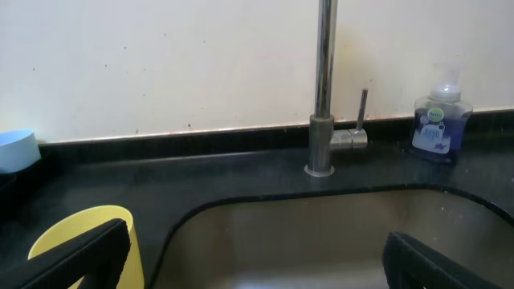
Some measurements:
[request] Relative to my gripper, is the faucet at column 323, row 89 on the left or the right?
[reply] Right
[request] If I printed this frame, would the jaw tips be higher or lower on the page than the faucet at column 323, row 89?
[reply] Lower
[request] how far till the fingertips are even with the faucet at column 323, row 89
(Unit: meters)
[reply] About 0.309 m
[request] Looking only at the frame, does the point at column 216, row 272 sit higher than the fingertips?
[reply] No
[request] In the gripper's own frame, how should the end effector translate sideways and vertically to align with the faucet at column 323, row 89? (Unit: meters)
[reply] 0.092 m right and 0.031 m down
